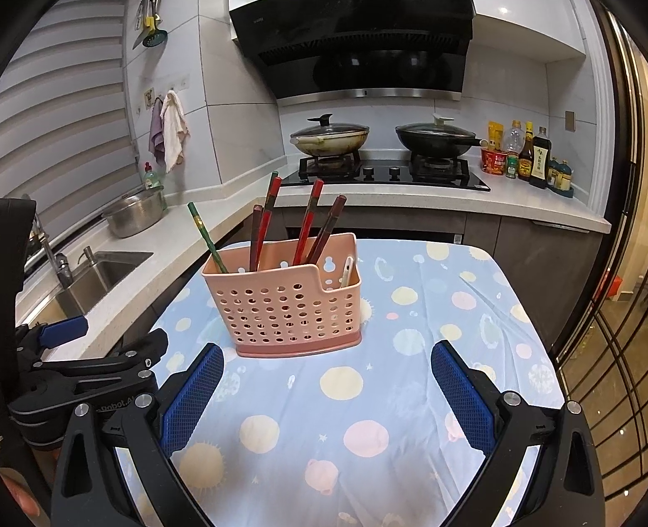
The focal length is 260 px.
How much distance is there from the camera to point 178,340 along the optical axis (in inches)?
14.70

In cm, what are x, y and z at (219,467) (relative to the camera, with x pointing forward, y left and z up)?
(20.2, 11.8, -22.5)

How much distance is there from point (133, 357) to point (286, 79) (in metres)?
1.261

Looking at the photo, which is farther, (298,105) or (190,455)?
(298,105)

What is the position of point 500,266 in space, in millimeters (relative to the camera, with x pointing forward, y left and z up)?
(728, -599, -4)

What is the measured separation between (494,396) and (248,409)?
0.949 feet

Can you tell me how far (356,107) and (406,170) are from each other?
18.00 inches

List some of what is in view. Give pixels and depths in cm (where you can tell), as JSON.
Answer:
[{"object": "pink holder", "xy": [285, 302], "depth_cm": 29.2}, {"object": "pale utensil", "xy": [347, 271], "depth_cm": 33.9}, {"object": "dotted blue cloth", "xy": [425, 370]}]

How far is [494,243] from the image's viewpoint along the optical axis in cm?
69.7

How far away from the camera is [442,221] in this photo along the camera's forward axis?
2.353 ft

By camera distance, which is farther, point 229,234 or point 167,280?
point 229,234

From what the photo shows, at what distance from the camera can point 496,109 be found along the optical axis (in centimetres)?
87.4

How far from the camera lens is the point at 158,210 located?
0.787 meters

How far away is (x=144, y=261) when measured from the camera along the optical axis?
52.7cm

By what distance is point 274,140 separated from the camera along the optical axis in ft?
3.900

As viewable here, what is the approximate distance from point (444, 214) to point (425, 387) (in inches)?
22.64

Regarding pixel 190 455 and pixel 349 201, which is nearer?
pixel 190 455

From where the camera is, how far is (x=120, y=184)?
81.1cm
